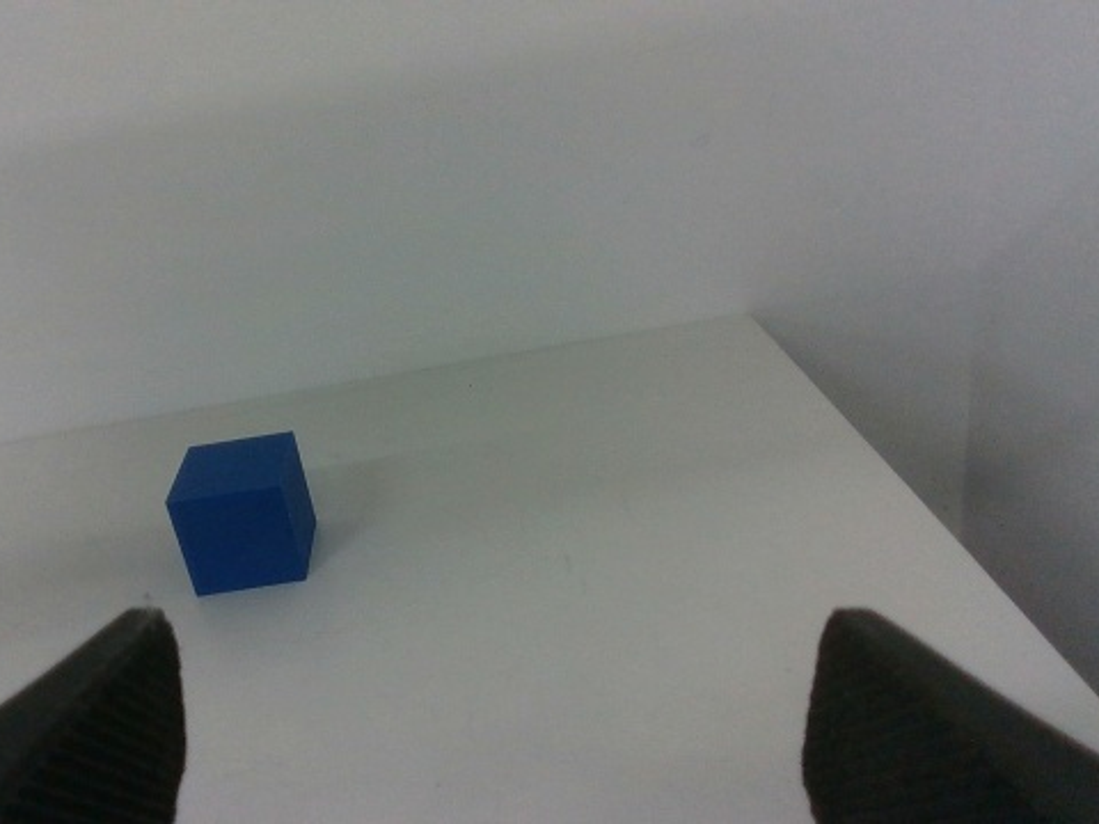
**What width must the gripper clear to close on the blue cube seen at (241, 513) in centimetres?**
about 6.3 centimeters

**Give me the range from the camera to the blue cube seen at (241, 513). In centimetres, please.**
about 44.6 centimeters

